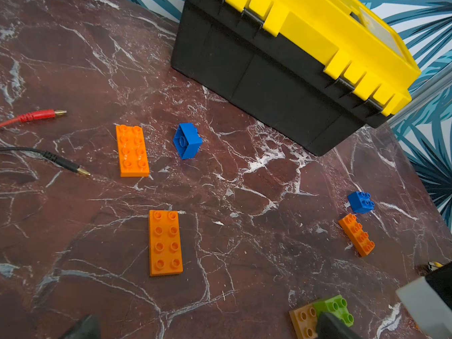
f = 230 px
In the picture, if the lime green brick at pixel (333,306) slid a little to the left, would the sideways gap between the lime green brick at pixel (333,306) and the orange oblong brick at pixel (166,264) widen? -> no
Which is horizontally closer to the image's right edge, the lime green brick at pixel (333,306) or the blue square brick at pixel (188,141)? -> the lime green brick
